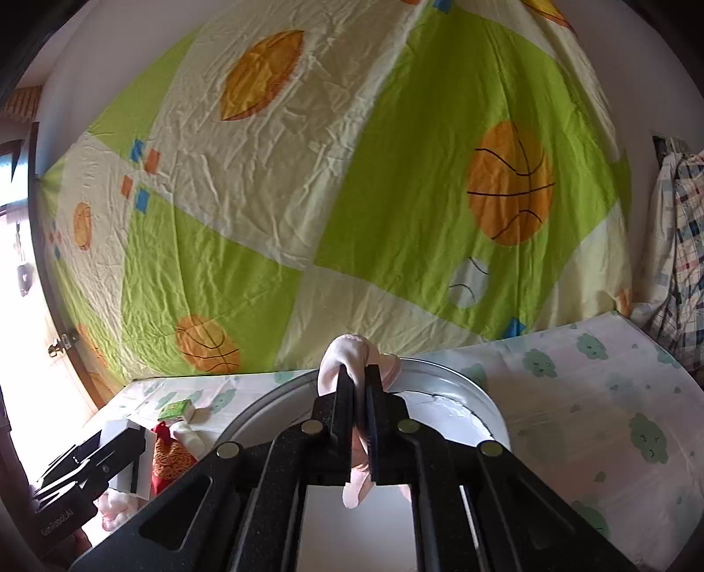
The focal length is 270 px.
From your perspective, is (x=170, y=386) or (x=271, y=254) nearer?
(x=271, y=254)

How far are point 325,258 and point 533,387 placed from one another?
31.4 cm

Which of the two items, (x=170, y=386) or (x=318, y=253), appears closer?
(x=318, y=253)

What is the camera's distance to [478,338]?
14.82 inches

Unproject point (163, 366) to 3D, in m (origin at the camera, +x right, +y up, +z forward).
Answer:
(-0.451, -0.150, 0.508)

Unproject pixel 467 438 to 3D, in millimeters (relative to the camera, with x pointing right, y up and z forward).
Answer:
(107, -129, 219)

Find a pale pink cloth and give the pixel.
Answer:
(348,352)

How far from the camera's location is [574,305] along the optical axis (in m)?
0.324

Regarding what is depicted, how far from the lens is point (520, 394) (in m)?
0.259

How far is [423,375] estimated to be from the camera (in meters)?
0.284

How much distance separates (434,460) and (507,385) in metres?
0.276

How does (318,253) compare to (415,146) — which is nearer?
(415,146)

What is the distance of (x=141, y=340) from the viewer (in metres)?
0.476

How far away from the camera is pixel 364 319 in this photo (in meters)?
0.407

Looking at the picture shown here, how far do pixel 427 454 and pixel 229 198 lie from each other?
0.377m

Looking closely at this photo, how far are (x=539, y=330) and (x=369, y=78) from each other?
43.1 cm

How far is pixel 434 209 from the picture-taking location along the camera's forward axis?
324 millimetres

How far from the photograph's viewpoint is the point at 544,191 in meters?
0.273
